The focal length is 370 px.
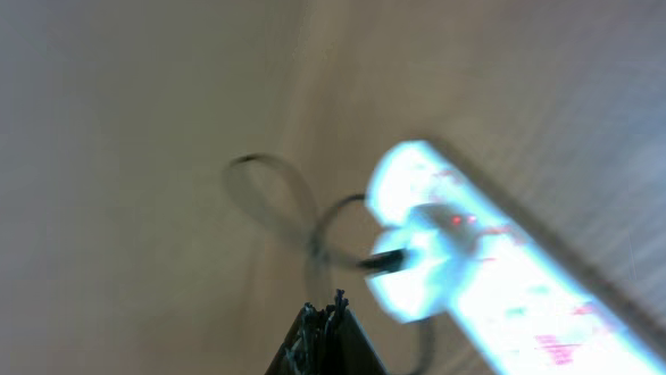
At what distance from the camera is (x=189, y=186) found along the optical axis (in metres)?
0.547

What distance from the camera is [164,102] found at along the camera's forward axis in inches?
17.74

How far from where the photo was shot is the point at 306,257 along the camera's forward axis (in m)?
0.500

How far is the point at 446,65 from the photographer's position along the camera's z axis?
272 millimetres

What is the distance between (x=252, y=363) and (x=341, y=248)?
468mm

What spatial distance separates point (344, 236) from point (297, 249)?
0.137 metres

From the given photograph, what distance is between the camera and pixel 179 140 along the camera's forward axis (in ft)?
1.611

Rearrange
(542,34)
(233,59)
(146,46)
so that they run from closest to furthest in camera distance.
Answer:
(542,34)
(146,46)
(233,59)

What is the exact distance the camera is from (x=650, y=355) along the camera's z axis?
0.154m

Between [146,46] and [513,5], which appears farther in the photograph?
[146,46]

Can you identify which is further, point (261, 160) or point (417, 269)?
point (261, 160)

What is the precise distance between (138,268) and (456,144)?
57.1 cm

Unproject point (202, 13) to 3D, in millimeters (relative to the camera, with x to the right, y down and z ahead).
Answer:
(-142, -190, 402)

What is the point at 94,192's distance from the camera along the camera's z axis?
0.495 metres

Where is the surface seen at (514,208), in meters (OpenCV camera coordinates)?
(0.111, 0.013, 0.224)

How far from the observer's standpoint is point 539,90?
8.30 inches

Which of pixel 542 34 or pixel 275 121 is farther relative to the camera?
pixel 275 121

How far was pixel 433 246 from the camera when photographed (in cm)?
20.3

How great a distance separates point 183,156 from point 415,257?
39.9cm

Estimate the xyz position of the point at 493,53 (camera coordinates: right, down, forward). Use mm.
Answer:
(104, -86, 237)

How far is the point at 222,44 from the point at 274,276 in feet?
1.200

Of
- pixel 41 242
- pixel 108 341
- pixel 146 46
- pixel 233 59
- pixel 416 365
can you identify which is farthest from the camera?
pixel 108 341

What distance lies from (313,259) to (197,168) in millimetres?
215
